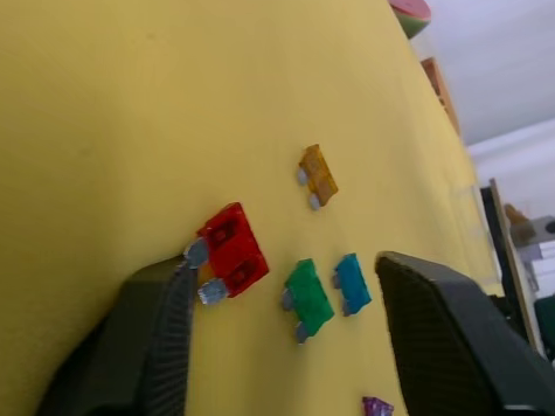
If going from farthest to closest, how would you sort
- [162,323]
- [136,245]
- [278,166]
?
[278,166], [136,245], [162,323]

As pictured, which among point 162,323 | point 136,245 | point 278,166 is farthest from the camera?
point 278,166

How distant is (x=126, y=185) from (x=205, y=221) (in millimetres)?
23

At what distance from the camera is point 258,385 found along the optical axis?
0.106m

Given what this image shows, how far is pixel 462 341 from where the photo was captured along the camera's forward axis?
0.063 m

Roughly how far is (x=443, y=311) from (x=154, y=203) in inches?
2.28

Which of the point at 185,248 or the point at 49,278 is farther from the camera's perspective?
the point at 185,248

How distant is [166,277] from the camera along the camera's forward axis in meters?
0.074

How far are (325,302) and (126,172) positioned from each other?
75 mm

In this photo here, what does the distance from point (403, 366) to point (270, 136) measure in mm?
87

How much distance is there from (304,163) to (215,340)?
0.083m

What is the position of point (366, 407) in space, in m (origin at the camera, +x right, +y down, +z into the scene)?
(0.030, 0.066, 0.151)

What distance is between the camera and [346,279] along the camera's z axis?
165 mm

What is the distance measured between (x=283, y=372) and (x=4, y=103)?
87 mm

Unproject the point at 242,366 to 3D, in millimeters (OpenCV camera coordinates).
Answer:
(-8, 36, 103)

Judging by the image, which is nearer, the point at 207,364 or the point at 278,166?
the point at 207,364

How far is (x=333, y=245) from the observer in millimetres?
171

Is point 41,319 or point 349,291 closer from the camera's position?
point 41,319

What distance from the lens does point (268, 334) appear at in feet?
0.380

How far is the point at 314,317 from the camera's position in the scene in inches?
5.28

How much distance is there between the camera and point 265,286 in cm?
12.1

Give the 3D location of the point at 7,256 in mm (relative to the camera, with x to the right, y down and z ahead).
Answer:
(-39, 7, 64)

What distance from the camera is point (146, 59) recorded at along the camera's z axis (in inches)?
4.12
